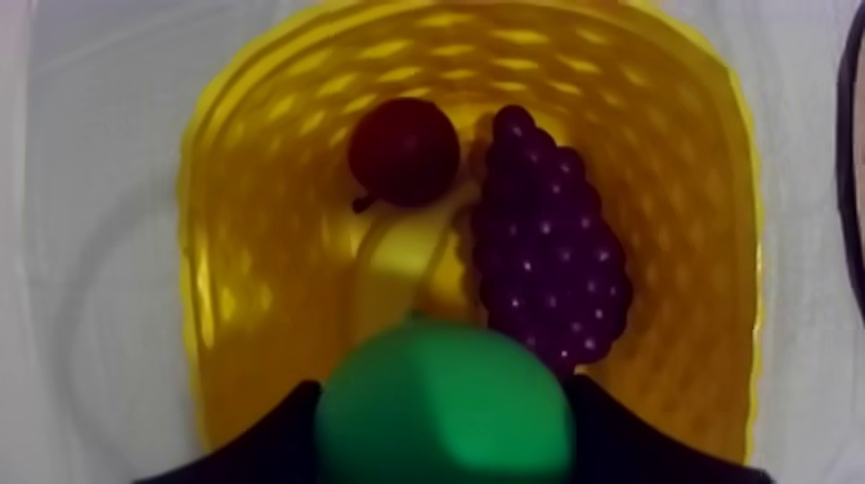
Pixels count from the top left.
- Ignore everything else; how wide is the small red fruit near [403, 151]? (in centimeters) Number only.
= 5.1
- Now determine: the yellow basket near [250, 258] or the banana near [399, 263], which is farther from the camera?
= banana
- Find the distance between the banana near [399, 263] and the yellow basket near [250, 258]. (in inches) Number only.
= 2.9
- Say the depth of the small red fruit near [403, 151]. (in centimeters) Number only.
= 21.8
